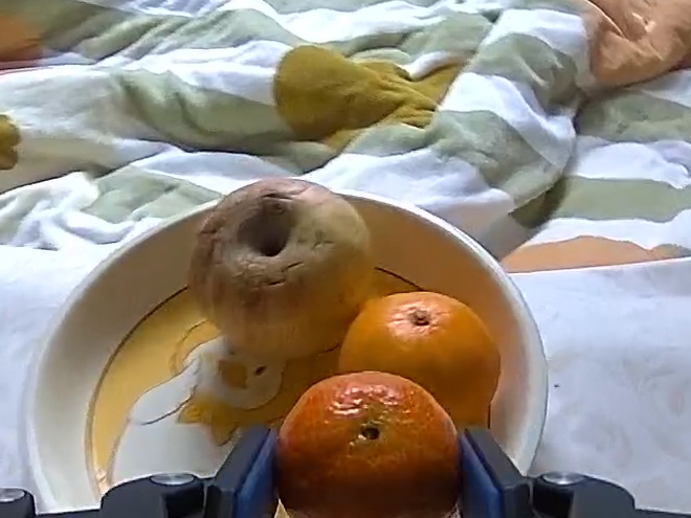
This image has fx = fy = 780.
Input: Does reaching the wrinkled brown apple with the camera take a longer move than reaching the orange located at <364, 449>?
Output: yes
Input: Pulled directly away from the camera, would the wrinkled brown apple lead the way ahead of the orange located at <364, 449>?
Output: yes
